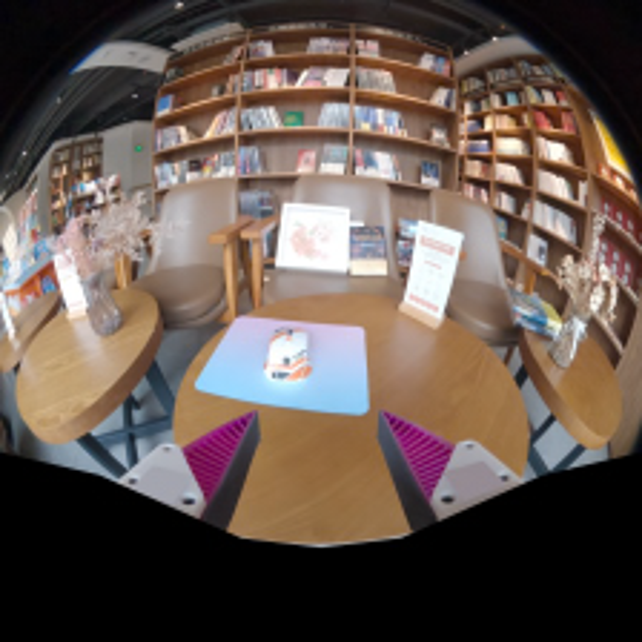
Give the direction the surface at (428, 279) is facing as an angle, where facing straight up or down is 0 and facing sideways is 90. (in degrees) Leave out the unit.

89

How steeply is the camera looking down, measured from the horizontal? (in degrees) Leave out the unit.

34

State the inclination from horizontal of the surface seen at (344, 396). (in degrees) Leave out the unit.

1

